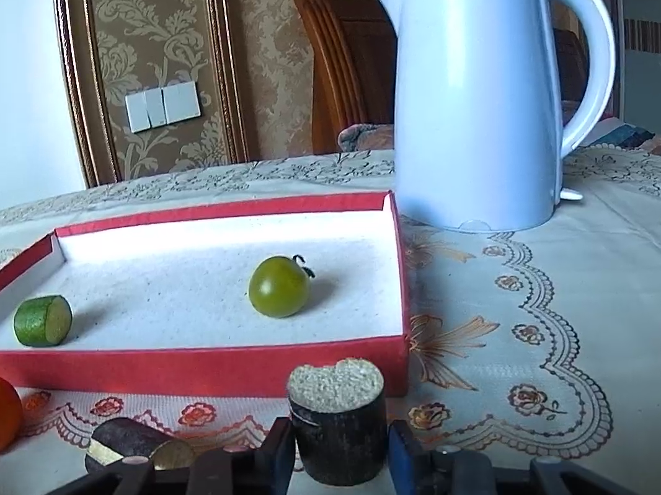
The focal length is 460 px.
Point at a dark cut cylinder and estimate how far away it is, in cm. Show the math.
Location: (335, 404)
Endpoints: (294, 428), (386, 418)
Apparent size = √((386 - 294)² + (428 - 418)²) = 93 px
True size ≈ 2.7 cm
Distance = focal length × true size / apparent size = 460 × 2.7 / 93 = 13.4 cm
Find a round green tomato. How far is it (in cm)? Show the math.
Location: (279, 284)
Endpoints: (273, 316), (285, 256)
Apparent size = √((285 - 273)² + (316 - 256)²) = 61 px
True size ≈ 3.4 cm
Distance = focal length × true size / apparent size = 460 × 3.4 / 61 = 25.6 cm
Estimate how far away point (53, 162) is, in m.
0.851
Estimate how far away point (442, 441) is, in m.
0.176
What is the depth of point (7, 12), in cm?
63.8
